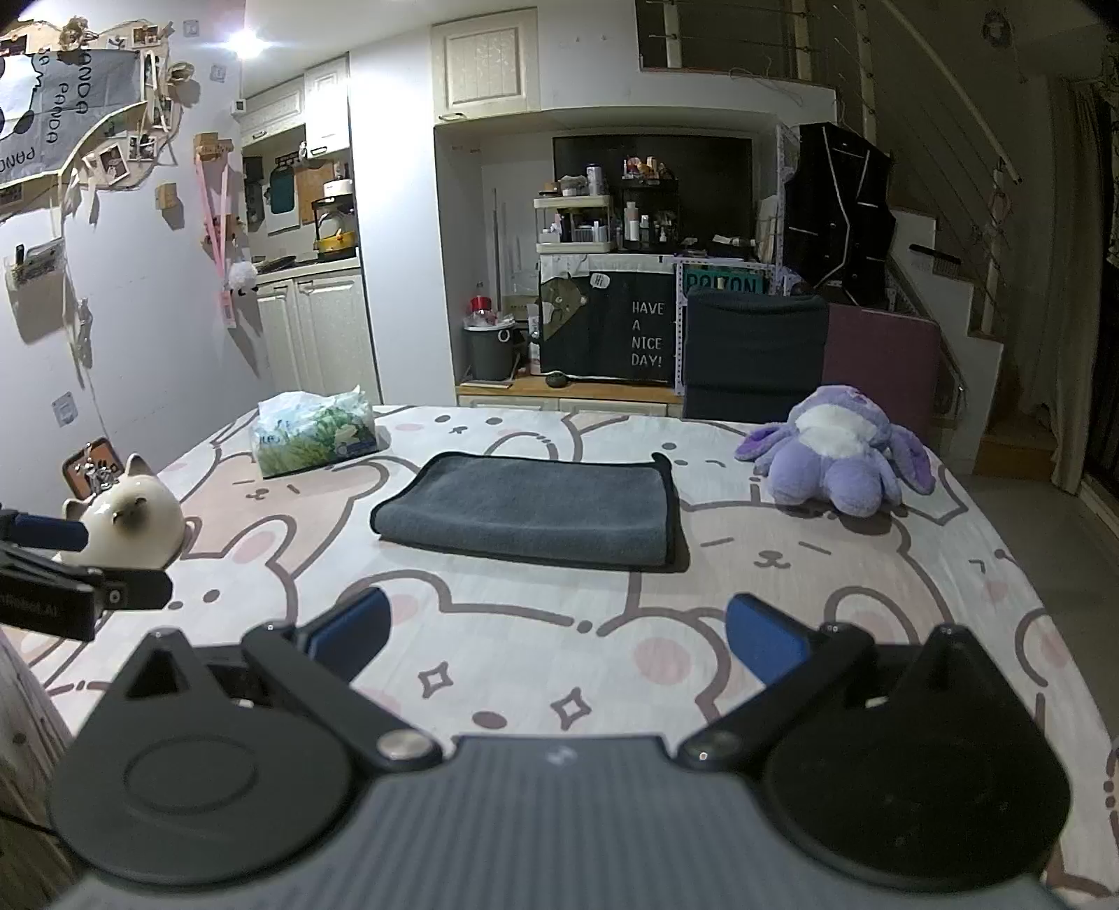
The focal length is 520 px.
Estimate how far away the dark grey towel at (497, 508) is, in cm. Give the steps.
True size ≈ 30.5 cm
Edge pixels: (374, 508), (678, 510)
Size in the image = sqrt((678 - 374)^2 + (510 - 508)^2) = 304 px
Depth = focal length * true size / size in the image = 520 * 30.5 / 304 = 52.2 cm
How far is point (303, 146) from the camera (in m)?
1.997
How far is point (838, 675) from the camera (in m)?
0.069
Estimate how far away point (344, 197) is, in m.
2.155
